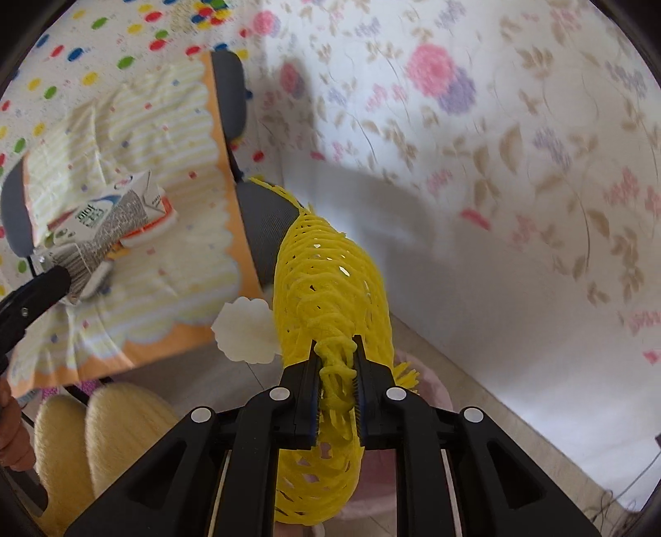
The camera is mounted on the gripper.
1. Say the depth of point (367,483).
314 millimeters.
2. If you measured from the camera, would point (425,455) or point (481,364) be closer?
Point (425,455).
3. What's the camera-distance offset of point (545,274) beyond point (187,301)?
77 millimeters.
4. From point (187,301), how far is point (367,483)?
378 millimeters.
